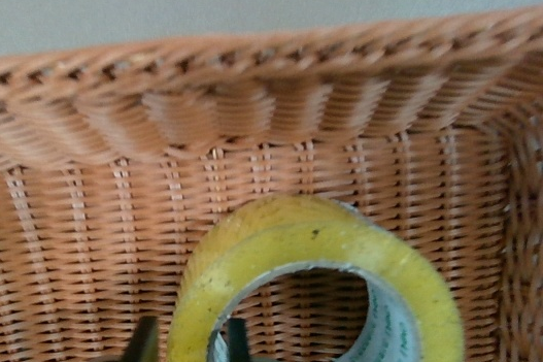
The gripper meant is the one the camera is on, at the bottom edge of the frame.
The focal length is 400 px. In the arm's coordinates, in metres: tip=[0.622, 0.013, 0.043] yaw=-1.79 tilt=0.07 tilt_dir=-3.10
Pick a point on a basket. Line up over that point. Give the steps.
Basket: pixel (56, 182)
Where the gripper would land: (191, 355)
Offset right in the image: about -0.064 m
Offset up in the image: about 0.070 m
Image right, in the arm's axes = (cos(yaw), sin(yaw)) = (cos(-1.79), sin(-1.79)) = (-0.217, -0.976)
Image up, in the arm's axes = (-sin(yaw), cos(yaw)) = (0.976, -0.217)
Move = offset right * image right + offset up * image up = -0.064 * (-0.217, -0.976) + 0.070 * (0.976, -0.217) = (0.082, 0.047) m
New position = tip + move = (0.622, 0.013) + (0.082, 0.047) = (0.704, 0.060) m
Length of the move = sqrt(0.082^2 + 0.047^2) = 0.095 m
Lined up before moving (within 0.02 m)? 0.095 >= 0.02, so no
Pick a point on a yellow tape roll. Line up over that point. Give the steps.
Yellow tape roll: pixel (404, 360)
Where the gripper would land: (191, 355)
Offset right in the image: about 0.086 m
Offset up in the image: about -0.001 m
Image right, in the arm's axes = (cos(yaw), sin(yaw)) = (cos(-1.79), sin(-1.79)) = (-0.217, -0.976)
Image up, in the arm's axes = (-sin(yaw), cos(yaw)) = (0.976, -0.217)
Move = offset right * image right + offset up * image up = 0.086 * (-0.217, -0.976) + (-0.001) * (0.976, -0.217) = (-0.020, -0.084) m
New position = tip + move = (0.622, 0.013) + (-0.020, -0.084) = (0.602, -0.071) m
Length of the move = sqrt((-0.020)^2 + (-0.084)^2) = 0.086 m
Lined up before moving (within 0.02 m)? 0.086 >= 0.02, so no
